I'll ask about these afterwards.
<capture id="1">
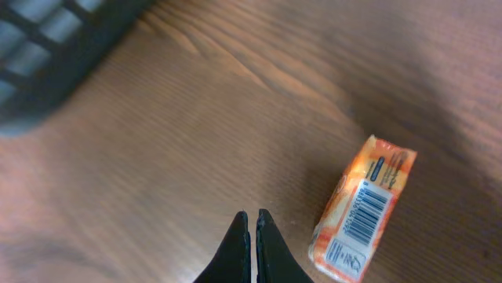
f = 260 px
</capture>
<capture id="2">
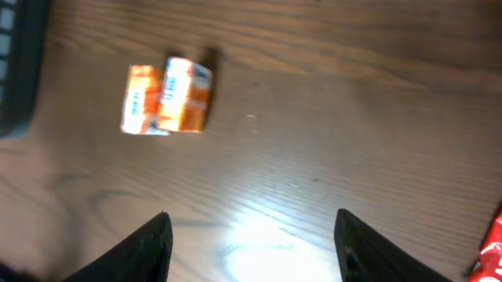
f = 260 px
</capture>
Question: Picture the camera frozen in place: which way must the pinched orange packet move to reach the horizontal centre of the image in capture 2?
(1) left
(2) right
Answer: 2

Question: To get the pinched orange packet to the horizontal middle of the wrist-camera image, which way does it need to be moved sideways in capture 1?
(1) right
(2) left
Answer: 2

